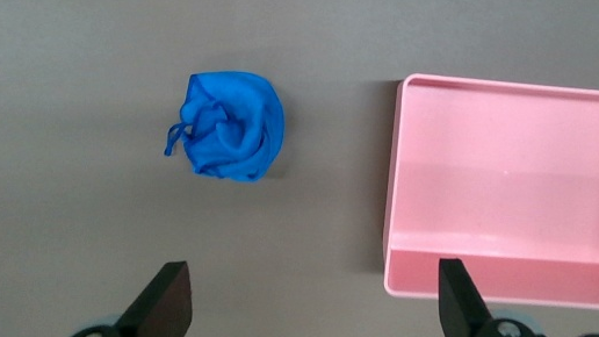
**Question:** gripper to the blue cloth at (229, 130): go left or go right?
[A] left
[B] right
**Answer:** [A] left

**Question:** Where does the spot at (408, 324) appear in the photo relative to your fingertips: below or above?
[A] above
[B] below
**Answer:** [B] below

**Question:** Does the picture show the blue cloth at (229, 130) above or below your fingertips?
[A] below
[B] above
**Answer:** [B] above

